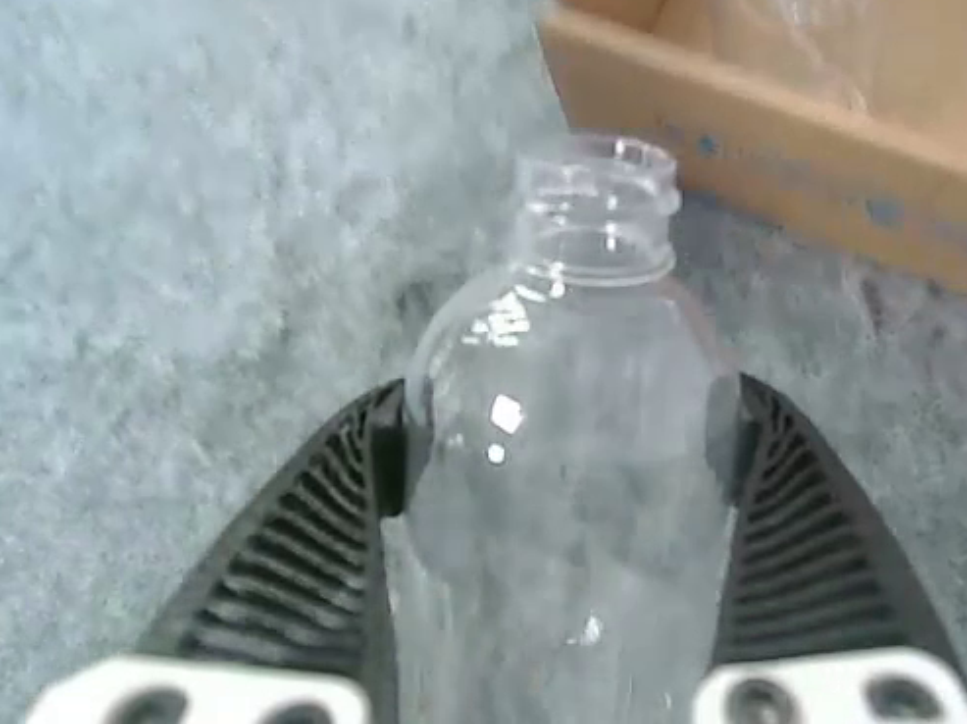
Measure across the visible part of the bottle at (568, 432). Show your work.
Actual size ≈ 4.5 cm
Edge pixels: (408, 422), (733, 443)
Apparent size = √((733 − 408)² + (443 − 422)²) = 326 px
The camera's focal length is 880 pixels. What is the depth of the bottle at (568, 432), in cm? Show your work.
Distance = focal length × actual size ÷ apparent size = 880 × 4.5 ÷ 326 = 12.1 cm
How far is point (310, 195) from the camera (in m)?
0.286
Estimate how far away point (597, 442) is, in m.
0.120
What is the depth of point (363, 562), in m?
0.094
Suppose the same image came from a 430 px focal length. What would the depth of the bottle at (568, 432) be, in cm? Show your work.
Distance = focal length × actual size ÷ apparent size = 430 × 4.5 ÷ 326 = 5.9 cm
